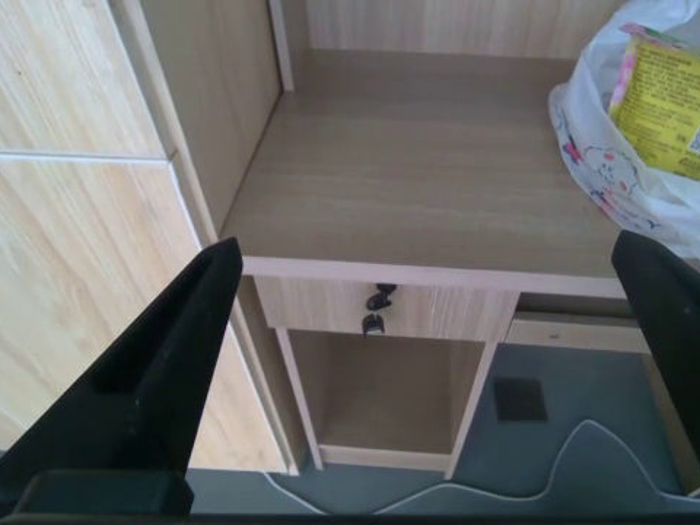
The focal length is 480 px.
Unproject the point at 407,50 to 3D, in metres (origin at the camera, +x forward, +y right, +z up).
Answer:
(0.722, 0.088, 0.319)

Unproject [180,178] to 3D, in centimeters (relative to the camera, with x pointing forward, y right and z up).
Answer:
(41.2, -14.2, 6.9)

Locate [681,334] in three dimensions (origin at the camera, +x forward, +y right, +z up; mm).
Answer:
(96, 71, -15)

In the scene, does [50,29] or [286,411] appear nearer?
[50,29]

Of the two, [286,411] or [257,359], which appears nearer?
[257,359]

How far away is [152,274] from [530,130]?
473 millimetres

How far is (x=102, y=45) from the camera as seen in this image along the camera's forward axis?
0.33 m

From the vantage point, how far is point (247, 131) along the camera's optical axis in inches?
21.46

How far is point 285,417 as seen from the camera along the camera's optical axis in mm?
788

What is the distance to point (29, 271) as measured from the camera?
1.702 ft

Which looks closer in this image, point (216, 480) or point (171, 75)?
point (171, 75)

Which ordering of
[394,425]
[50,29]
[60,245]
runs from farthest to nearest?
1. [394,425]
2. [60,245]
3. [50,29]

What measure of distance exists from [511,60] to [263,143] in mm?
399

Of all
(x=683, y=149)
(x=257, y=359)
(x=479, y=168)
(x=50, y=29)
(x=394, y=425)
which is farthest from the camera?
(x=394, y=425)

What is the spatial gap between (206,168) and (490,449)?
0.84 metres

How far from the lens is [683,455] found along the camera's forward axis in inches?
36.01

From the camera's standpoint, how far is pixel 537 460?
0.97 metres

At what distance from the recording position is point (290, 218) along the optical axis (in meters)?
0.50

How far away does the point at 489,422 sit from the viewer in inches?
40.26

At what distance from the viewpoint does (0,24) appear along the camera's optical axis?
32.9cm

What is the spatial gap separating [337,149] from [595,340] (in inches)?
14.69

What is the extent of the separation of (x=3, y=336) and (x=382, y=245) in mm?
504

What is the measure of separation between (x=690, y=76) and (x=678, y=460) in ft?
2.81
